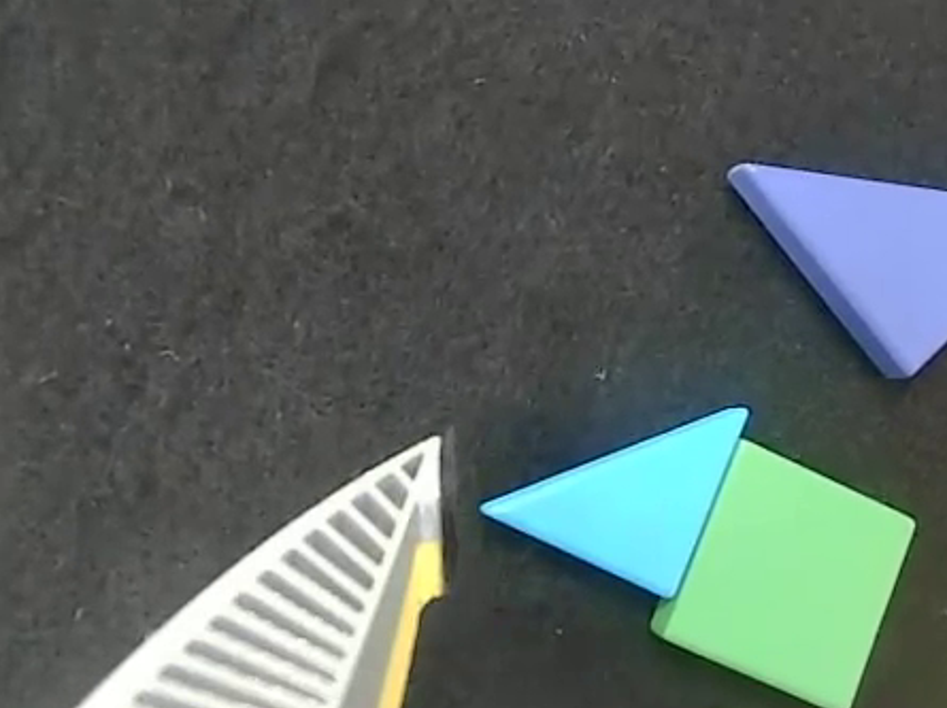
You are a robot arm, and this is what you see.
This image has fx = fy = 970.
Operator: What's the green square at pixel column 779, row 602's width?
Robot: 3.4 cm.
